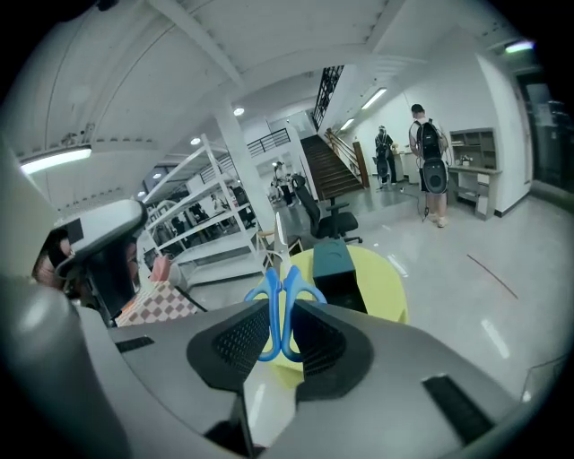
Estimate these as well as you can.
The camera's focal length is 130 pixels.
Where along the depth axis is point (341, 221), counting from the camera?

1.5 m.

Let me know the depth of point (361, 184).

3.2 m.

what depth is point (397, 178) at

2.7 m.

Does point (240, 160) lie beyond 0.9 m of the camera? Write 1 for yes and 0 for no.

1

